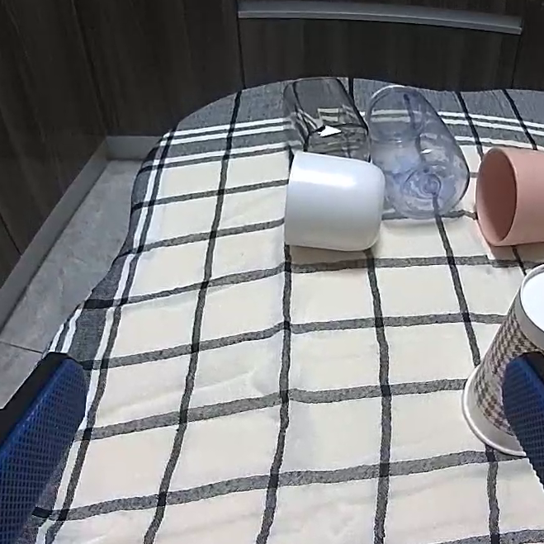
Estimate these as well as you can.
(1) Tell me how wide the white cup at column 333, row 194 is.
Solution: 6.4 cm.
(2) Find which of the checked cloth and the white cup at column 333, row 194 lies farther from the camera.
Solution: The white cup.
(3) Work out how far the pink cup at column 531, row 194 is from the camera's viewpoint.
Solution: 32.4 cm.
